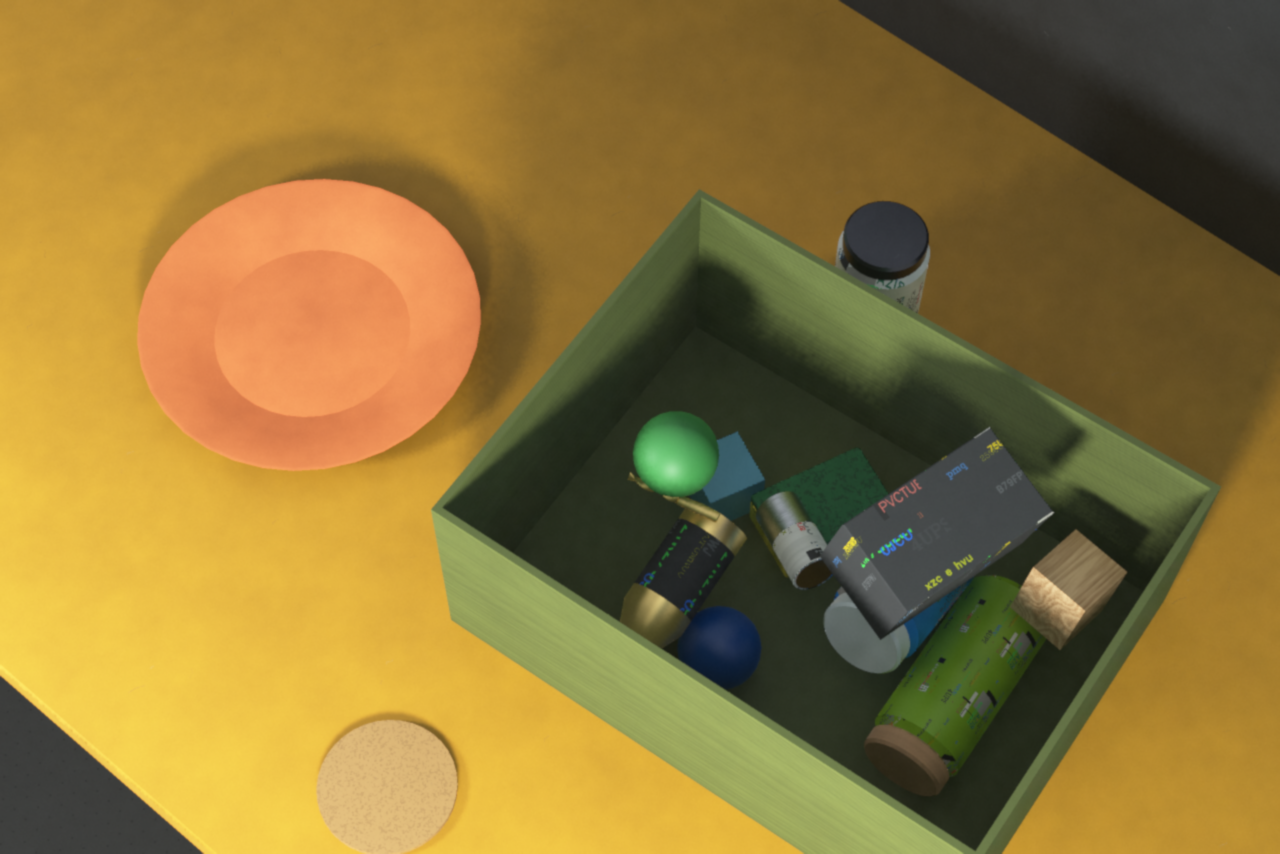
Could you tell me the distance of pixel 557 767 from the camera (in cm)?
147.9

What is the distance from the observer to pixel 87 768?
2.44m

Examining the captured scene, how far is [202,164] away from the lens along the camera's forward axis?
1.72 metres

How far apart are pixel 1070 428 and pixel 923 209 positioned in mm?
319

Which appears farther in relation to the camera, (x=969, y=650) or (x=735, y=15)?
(x=735, y=15)

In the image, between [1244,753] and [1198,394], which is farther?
[1198,394]

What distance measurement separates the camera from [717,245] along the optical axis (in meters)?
1.53

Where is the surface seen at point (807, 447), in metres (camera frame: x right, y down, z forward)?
(0.122, 0.015, 1.595)

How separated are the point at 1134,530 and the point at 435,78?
66.9 cm

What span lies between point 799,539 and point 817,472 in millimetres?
83

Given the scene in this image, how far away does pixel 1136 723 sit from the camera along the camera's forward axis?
4.903ft

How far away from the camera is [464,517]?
4.688 feet

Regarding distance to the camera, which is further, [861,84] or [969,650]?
[861,84]

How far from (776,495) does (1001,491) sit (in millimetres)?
183

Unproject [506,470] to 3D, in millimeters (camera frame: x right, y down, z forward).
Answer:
(-88, 29, 1451)

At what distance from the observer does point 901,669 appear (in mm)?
1510

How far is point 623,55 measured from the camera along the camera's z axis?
5.819 feet
